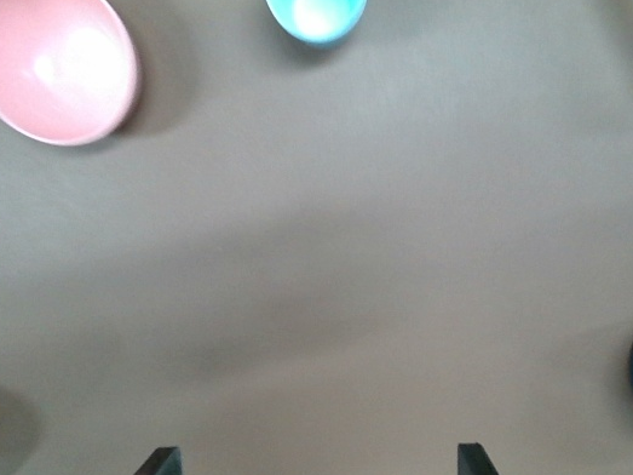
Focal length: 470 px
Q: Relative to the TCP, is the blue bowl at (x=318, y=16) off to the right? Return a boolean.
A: False
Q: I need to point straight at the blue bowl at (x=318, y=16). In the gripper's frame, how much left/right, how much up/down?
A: 0.7 inches left, then 10.4 inches up
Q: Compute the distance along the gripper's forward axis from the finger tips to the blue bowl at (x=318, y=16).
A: Approximately 11.3 inches
